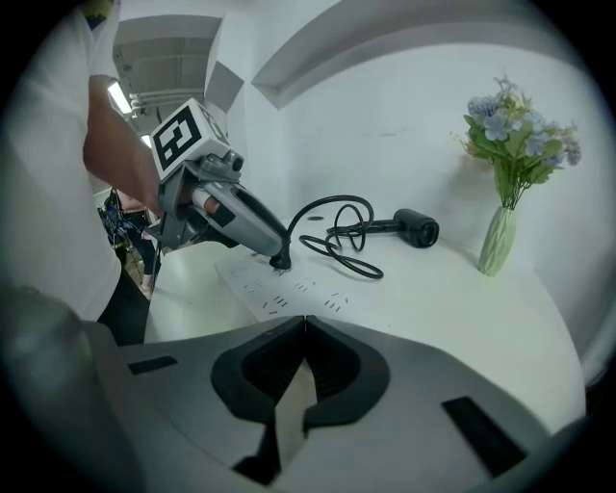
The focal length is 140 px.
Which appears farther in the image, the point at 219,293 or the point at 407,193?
the point at 407,193

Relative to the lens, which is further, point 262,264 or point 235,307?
point 262,264

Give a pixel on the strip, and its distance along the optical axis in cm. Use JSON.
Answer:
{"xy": [280, 301], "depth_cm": 13.9}

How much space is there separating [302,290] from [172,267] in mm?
324

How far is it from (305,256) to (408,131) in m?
0.45

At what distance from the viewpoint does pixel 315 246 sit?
327 mm

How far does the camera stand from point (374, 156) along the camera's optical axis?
40.0 cm

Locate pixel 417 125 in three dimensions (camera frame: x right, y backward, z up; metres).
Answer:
(0.296, -0.276, 0.326)

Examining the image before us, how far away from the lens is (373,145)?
1.280ft

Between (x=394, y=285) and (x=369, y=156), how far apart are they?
0.42m

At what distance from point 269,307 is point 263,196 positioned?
0.74 m

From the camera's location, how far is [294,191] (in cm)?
75.0

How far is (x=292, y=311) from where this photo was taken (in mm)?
135

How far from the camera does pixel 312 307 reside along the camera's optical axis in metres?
0.13

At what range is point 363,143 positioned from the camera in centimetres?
41.2

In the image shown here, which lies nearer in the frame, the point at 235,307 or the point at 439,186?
the point at 235,307

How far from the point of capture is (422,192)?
0.33 m

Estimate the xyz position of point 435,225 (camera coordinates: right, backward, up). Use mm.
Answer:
(277, -259, 42)
